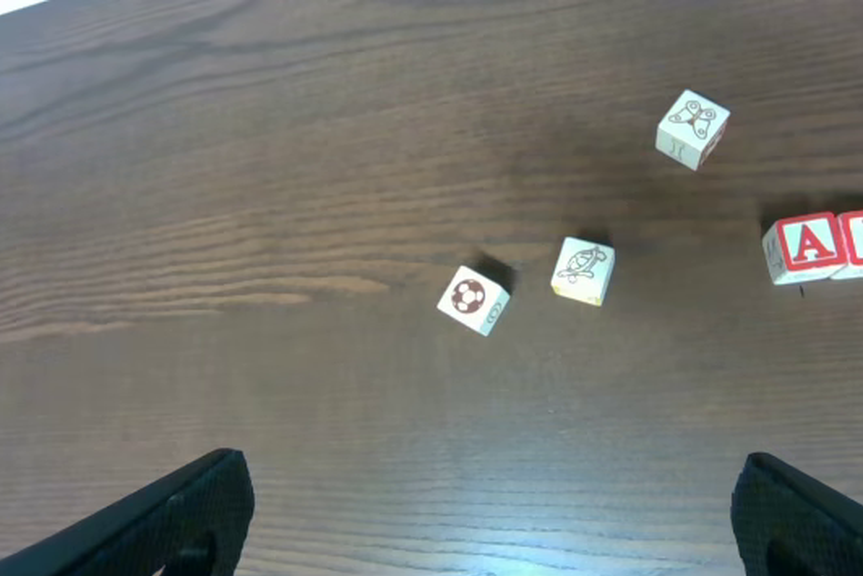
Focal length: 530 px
Sideways move to line up with the white block seen at 474,300, please.
Taken left-right from the claw, the white block seen at 474,300 is located 8 mm left.

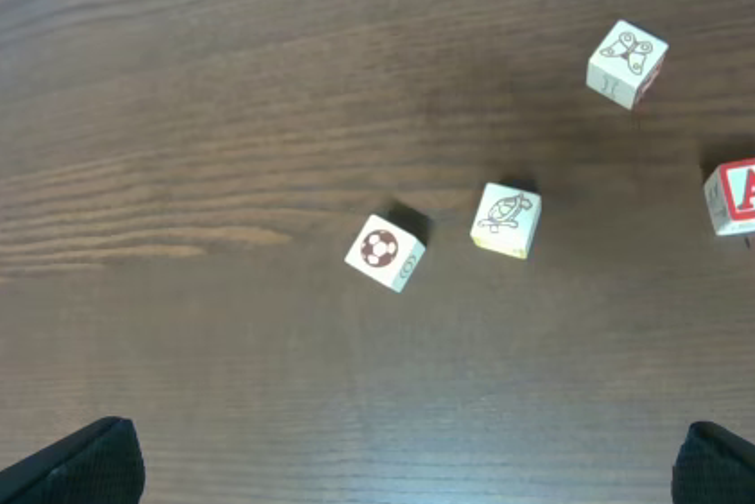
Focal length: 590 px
Sideways move to line up with the white block seen at 388,250, please.
Taken left-right from the claw, the white block seen at 388,250 is located 8 mm left.

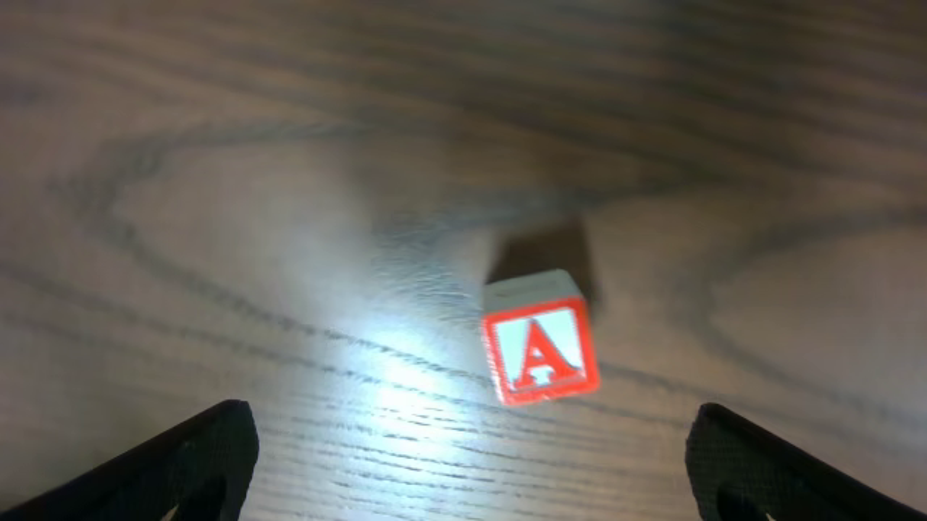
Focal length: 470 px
Sideways move to line up with the block, please.
Taken left-right from the claw, the block is located 20 mm right.

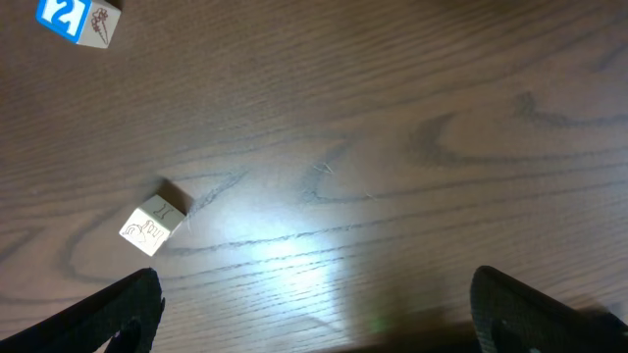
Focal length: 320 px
Sideways move to line up with the block seen at 155,219, please.
Taken left-right from the claw, the block seen at 155,219 is located 118 mm left.

